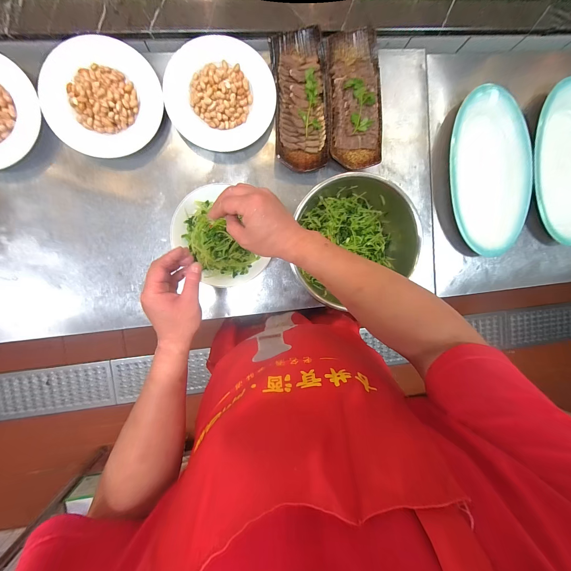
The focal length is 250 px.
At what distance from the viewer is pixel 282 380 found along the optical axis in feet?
0.993

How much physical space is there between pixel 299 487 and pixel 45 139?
0.765m

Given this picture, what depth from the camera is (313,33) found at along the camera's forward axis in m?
0.552

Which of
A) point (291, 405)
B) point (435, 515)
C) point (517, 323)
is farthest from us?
point (517, 323)

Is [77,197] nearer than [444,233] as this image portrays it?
Yes

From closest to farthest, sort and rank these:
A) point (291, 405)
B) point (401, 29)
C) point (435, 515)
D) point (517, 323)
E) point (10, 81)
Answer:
point (435, 515)
point (291, 405)
point (10, 81)
point (401, 29)
point (517, 323)

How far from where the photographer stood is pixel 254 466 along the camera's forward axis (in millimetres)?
190

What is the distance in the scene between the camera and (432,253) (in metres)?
0.656

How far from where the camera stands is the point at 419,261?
67.9 centimetres

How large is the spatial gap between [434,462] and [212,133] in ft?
2.170

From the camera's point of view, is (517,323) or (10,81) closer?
(10,81)

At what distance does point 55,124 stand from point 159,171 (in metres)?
0.211

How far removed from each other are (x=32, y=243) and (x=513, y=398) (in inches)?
33.35

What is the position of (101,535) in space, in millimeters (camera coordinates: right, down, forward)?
(-180, 245, 248)

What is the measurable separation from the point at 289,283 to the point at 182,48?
1.811 feet

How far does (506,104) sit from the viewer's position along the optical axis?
583 millimetres

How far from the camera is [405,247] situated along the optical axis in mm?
563

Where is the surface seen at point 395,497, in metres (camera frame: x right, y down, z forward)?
(0.073, 0.140, 0.167)

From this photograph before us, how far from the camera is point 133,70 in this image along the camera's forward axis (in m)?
0.542

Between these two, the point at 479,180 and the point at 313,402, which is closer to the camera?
the point at 313,402

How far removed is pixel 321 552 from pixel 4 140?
843 millimetres

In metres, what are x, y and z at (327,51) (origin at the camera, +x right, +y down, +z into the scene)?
(0.094, -0.520, 0.561)

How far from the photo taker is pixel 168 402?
350mm
